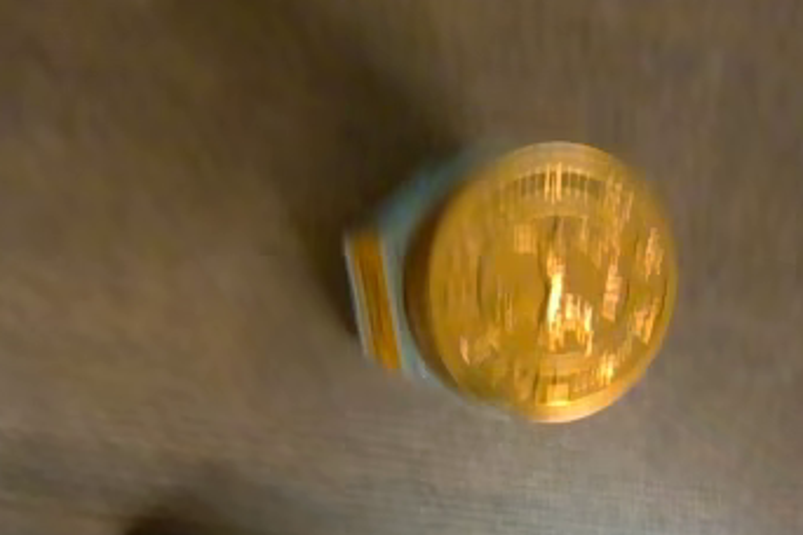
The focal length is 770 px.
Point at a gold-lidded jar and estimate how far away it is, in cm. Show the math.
Location: (510, 259)
Opposite edges: (493, 156), (540, 420)
Apparent span = √((540 − 493)² + (420 − 156)²) = 268 px
Physical span ≈ 3.8 cm
Depth = focal length × physical span ÷ apparent span = 770 × 3.8 ÷ 268 = 10.9 cm
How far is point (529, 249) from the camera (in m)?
0.11
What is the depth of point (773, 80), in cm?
16.9
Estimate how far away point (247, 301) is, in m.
0.15
